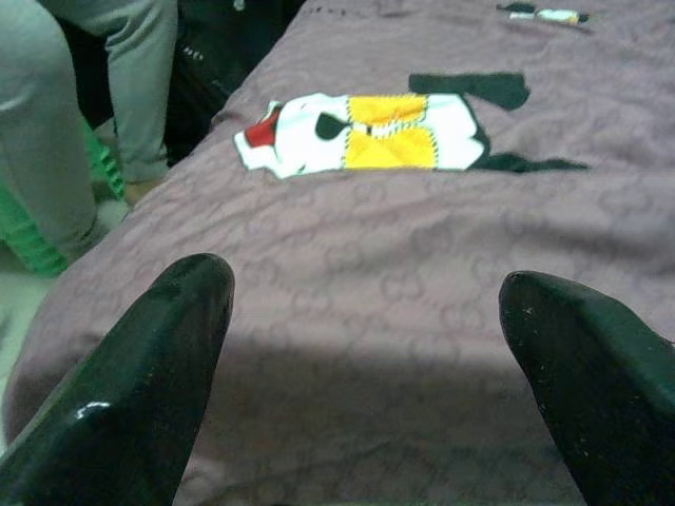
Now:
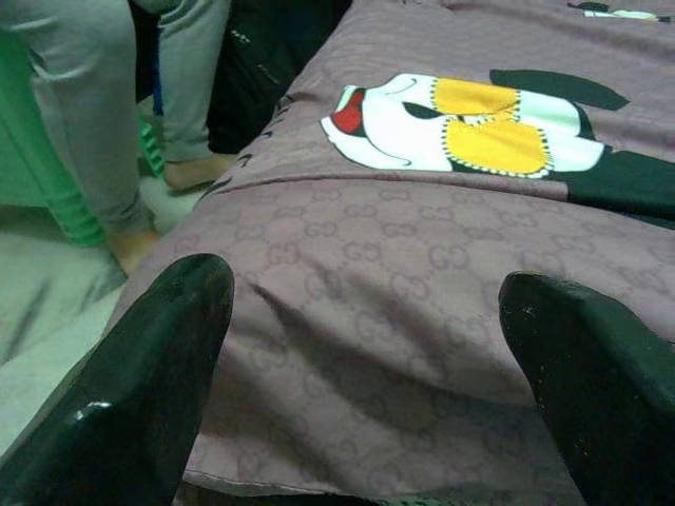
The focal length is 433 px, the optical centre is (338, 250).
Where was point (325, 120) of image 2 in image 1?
[240, 139]
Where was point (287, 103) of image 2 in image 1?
[217, 123]
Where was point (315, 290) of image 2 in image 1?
hidden
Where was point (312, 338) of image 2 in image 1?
hidden
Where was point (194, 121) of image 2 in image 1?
[150, 141]
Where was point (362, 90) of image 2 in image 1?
[281, 105]
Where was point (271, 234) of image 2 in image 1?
[158, 261]
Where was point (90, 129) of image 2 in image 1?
[34, 158]
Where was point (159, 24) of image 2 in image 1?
[106, 46]
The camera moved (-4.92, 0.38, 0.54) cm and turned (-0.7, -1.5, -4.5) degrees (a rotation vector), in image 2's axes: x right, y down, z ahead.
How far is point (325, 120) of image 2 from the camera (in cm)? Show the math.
Match in image 1: (240, 139)
Lens distortion: small
Without the rotation = (240, 139) rotated by (0.7, 1.5, 4.5) degrees = (261, 127)
Parallax in x = 261 - 325 = -64 px
Pixels from centre = 261 - 338 = -77 px
Depth = (focal length · move right - pixels from centre · move ahead) / parallax = (433 · (-4.92) - (-77) · 0.54) / (-64) = (-2130.36 - (-41.58)) / (-64) = -2088.78 / (-64) = 32.6 cm
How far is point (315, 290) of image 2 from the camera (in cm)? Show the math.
Match in image 1: hidden, so can't triangulate
Depth by eye ≈ 16.7 cm
